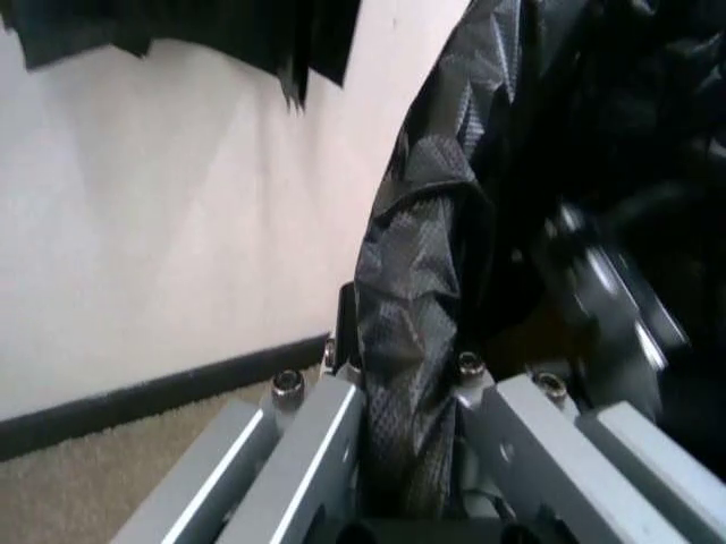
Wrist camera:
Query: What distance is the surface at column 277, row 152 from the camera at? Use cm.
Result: about 44.4 centimeters
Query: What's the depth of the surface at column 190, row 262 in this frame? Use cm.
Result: about 45.7 centimeters
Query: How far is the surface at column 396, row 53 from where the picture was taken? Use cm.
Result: about 45.8 centimeters
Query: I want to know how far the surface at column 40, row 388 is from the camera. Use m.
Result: about 0.439 meters
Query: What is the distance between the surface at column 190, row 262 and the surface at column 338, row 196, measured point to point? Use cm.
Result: about 20.7 centimeters
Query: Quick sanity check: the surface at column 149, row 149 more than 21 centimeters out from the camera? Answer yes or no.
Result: yes
